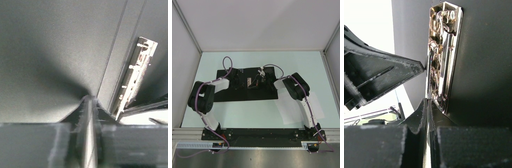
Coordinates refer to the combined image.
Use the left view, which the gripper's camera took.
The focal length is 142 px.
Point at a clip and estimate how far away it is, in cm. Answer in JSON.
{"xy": [136, 72], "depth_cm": 15.4}
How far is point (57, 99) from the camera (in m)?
0.13
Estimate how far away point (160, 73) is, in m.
0.18
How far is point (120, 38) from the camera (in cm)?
13.4
